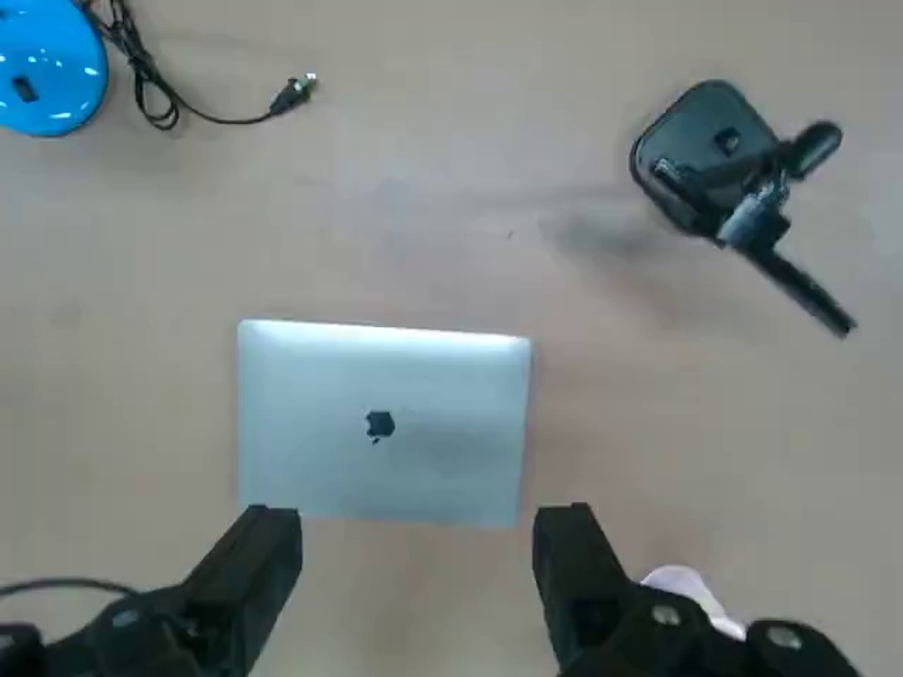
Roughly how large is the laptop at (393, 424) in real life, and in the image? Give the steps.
True size ≈ 30.3 cm
Edges: (239, 415), (524, 432)
Size in the image = sqrt((524 - 239)^2 + (432 - 415)^2) = 286 px
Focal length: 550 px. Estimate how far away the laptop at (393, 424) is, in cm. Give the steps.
Depth = focal length * true size / size in the image = 550 * 30.3 / 286 = 58.3 cm
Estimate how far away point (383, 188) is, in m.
0.549
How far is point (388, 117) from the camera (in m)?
0.539
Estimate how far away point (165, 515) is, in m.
0.603
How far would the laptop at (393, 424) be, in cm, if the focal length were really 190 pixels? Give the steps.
Depth = focal length * true size / size in the image = 190 * 30.3 / 286 = 20.1 cm
